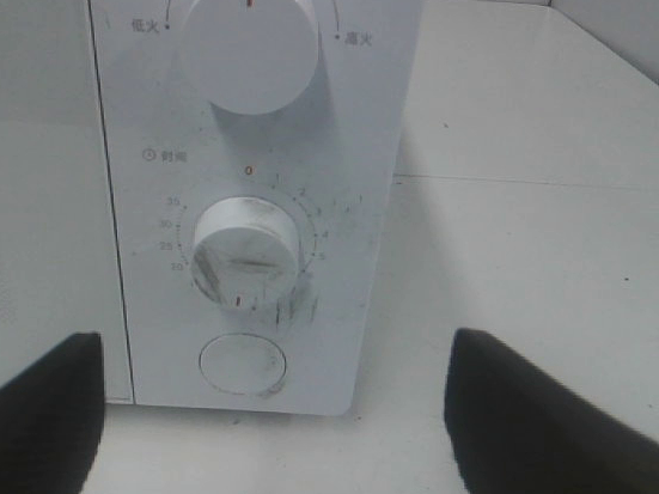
Measure the width of the round button from the image. Give it in centimetres. -> About 3.5cm
